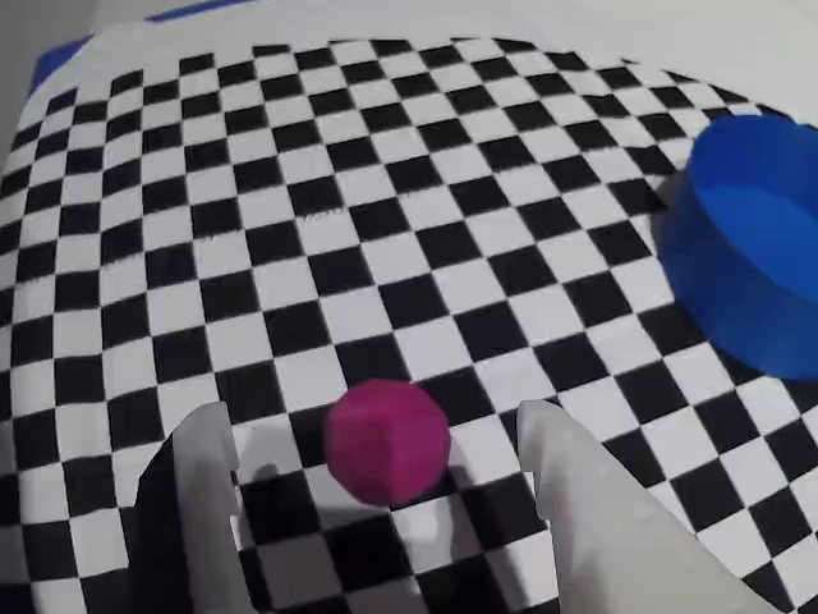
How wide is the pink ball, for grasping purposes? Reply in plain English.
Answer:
roughly 3.3 centimeters
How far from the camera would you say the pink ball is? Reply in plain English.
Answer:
I'd estimate 17.5 centimeters.
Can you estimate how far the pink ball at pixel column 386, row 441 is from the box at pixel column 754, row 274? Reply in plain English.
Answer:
The distance is about 12.1 centimeters.
